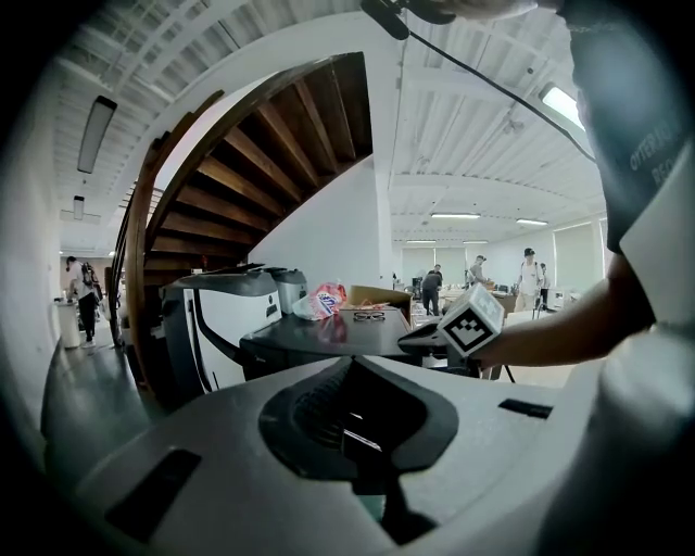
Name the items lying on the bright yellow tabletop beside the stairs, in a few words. The tabletop is black, not yellow; it holds a plastic bag and glasses.
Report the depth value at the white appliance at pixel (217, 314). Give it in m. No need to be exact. 0.7 meters
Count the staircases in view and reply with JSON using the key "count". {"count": 1}
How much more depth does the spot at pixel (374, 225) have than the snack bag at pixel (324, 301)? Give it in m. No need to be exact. 1.1 meters
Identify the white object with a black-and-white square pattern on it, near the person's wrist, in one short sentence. It is a cube-shaped marker with a black-and-white fiducial pattern.
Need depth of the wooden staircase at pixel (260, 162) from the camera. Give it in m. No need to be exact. 1.1 meters
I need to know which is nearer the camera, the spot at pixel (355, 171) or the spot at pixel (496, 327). the spot at pixel (496, 327)
